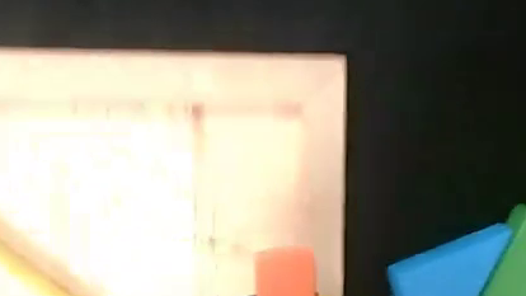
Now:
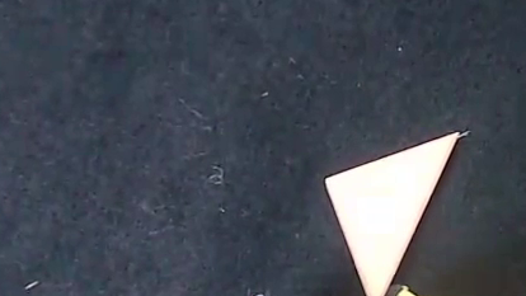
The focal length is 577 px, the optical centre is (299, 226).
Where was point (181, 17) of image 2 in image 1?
out of view
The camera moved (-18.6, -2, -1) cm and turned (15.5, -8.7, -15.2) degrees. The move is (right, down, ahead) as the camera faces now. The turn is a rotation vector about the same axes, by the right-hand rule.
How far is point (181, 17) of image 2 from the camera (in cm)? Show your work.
In image 1: out of view, so can't triangulate
Depth by eye ≈ 15.3 cm
